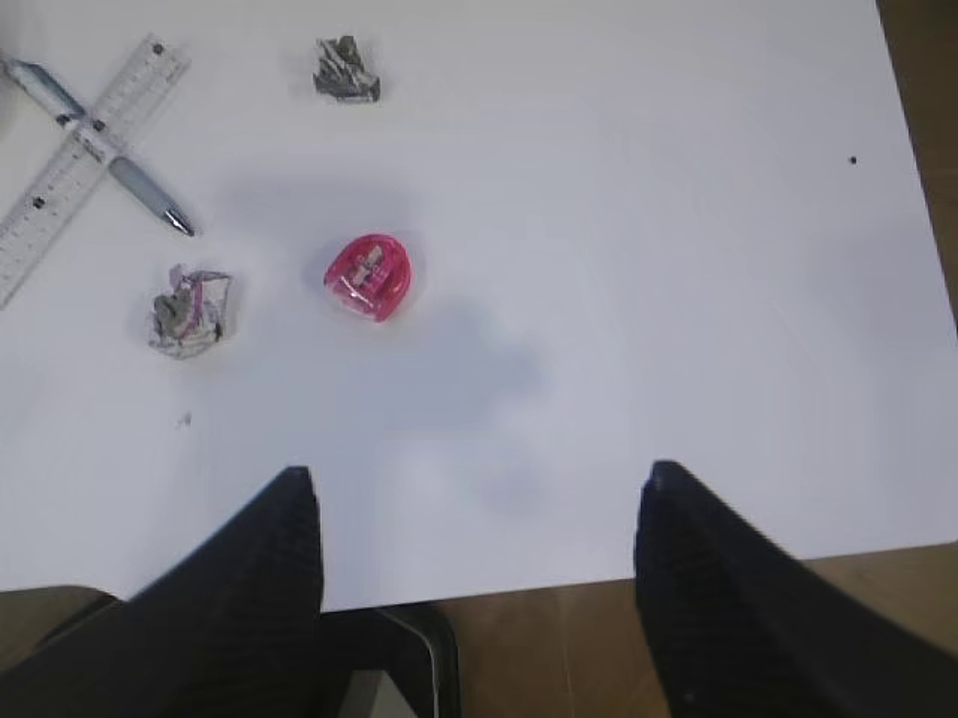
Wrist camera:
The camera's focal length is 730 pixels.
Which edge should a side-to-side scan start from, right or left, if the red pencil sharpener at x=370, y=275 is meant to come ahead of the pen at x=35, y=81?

right

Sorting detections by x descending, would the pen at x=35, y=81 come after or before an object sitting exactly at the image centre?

after

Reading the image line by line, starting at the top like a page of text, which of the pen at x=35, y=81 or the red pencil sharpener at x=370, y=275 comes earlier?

the pen

